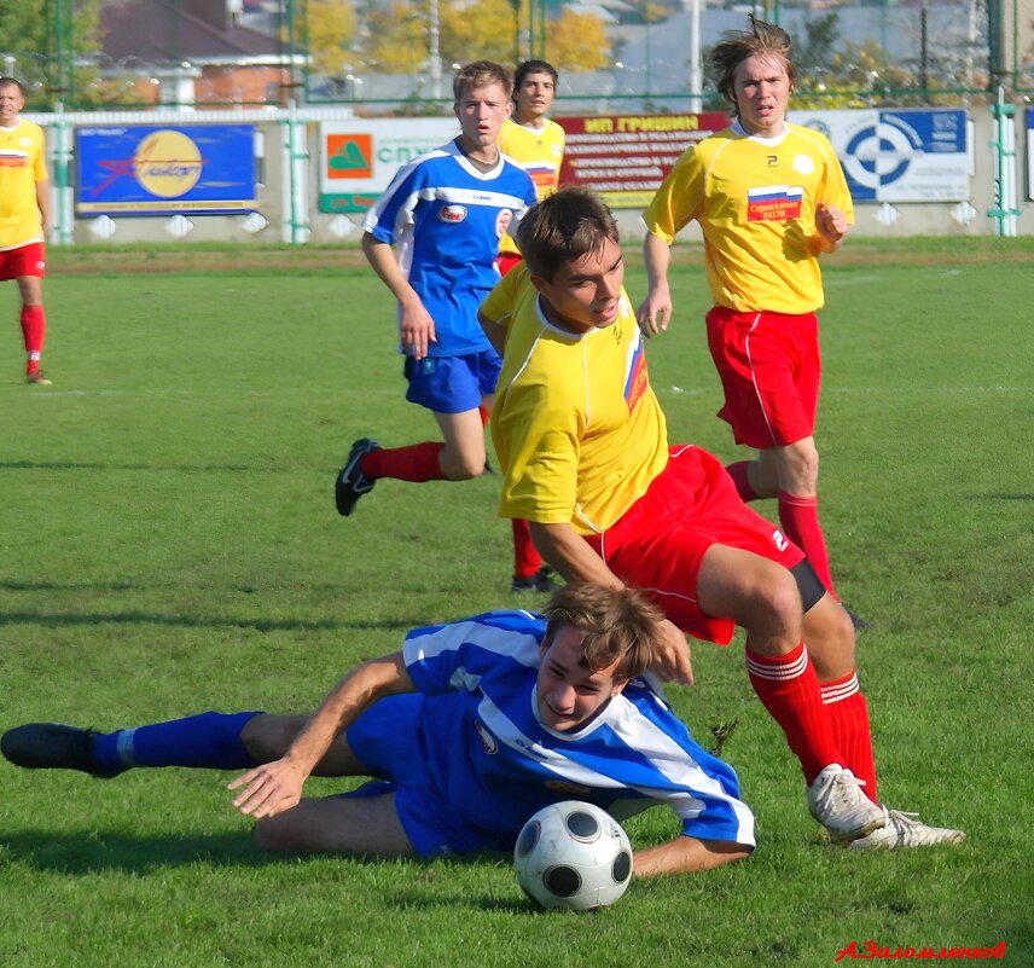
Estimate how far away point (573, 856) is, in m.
7.500
